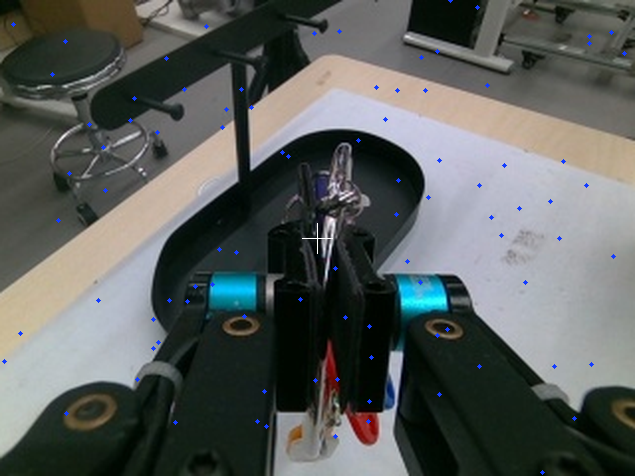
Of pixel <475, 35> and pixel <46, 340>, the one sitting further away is pixel <475, 35>.
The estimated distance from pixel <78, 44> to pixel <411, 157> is forty-three inches.
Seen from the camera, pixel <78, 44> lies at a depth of forty-four inches.
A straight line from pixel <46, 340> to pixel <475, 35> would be eighty-one inches long.
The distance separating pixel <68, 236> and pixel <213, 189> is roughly forty inches.
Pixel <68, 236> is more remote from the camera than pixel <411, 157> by thirty-two inches.
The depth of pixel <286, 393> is three inches.
